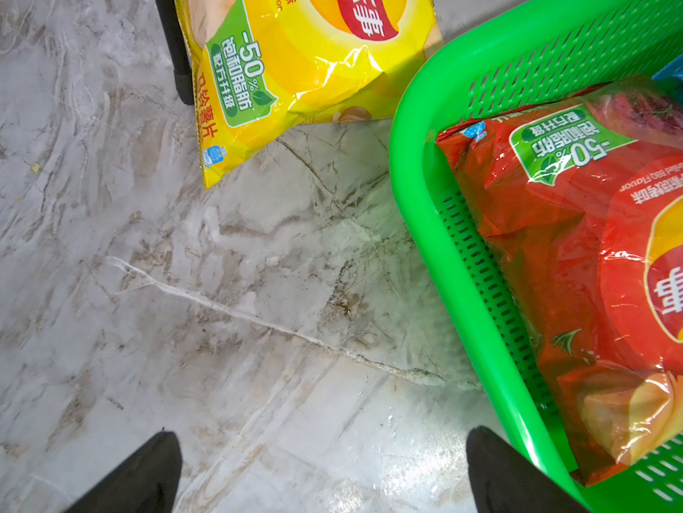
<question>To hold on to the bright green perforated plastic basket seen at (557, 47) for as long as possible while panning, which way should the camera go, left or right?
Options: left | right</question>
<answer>right</answer>
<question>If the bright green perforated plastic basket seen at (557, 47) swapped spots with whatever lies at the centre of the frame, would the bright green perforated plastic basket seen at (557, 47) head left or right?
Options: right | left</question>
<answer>left</answer>
